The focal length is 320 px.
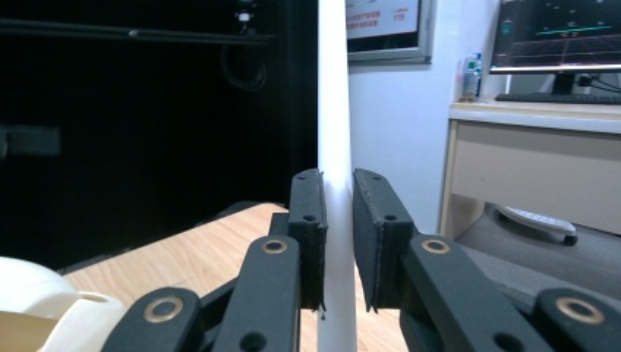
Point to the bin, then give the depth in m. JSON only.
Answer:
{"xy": [44, 308], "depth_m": 0.158}

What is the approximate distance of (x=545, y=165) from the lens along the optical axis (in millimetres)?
1179

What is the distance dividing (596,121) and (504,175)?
346 millimetres

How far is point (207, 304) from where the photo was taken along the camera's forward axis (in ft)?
0.20

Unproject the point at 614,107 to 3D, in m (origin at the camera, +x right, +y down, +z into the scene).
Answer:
(1.099, -0.245, 1.144)

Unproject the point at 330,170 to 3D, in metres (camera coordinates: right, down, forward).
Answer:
(0.006, -0.001, 0.093)

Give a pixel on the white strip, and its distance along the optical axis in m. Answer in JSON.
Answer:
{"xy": [336, 132], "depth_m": 0.095}

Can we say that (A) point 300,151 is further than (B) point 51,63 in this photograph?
Yes

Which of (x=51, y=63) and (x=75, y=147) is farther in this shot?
(x=75, y=147)

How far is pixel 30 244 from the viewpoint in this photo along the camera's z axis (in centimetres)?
105.5

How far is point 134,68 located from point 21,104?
353 mm

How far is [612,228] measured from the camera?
1.08 m

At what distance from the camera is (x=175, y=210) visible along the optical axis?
1373mm

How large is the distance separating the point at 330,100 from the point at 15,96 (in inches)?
49.39

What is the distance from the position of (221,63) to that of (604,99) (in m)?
1.54

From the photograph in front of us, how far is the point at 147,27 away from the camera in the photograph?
1.15m

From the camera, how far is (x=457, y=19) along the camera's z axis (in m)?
1.23

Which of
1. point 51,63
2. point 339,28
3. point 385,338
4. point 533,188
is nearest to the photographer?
point 339,28

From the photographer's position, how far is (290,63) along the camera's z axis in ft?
4.85
